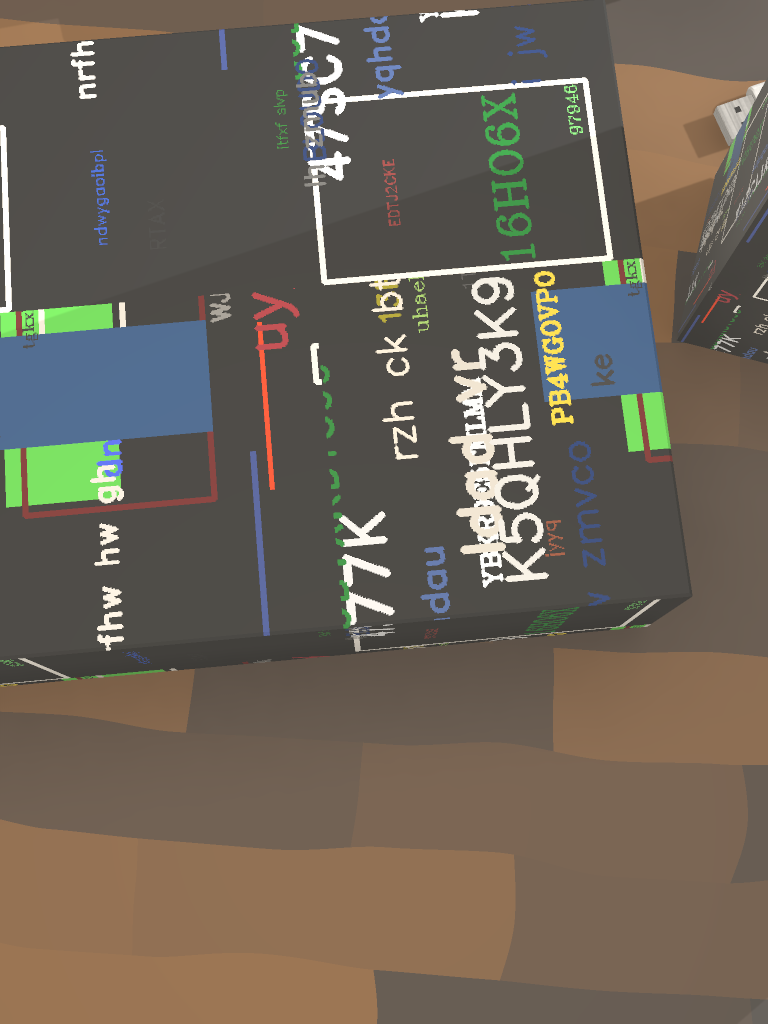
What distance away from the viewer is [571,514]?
322 millimetres

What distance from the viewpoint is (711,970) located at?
1.155 feet

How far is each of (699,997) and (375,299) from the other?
20.4cm

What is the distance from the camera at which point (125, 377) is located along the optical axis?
0.329 metres

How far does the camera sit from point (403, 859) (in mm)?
358

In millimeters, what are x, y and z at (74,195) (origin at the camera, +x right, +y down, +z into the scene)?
(-80, -82, 340)

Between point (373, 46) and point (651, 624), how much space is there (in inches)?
6.95

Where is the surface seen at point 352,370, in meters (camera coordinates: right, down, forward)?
(-0.008, -0.036, 0.330)

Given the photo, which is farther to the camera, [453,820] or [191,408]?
[453,820]

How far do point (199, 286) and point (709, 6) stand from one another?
0.656 feet

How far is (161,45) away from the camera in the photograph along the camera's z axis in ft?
1.146

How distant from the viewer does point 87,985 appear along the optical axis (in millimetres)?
350

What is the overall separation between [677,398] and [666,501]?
2.91 inches

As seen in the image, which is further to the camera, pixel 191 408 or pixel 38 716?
pixel 38 716

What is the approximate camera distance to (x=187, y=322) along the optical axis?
0.332 m

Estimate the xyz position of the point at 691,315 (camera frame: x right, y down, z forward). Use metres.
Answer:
(0.088, -0.056, 0.373)

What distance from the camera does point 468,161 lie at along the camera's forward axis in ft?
1.123

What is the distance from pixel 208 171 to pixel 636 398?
4.93 inches

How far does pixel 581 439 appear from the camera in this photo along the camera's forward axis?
1.069 ft
